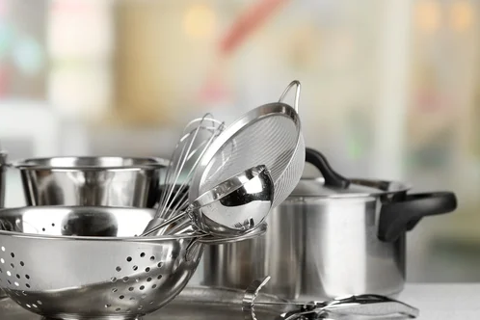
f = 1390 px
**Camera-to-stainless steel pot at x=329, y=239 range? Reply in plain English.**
1.55 metres, roughly.

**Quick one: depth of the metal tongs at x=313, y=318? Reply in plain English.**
1.49 metres from the camera.

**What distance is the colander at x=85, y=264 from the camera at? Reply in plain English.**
About 1.36 metres from the camera.

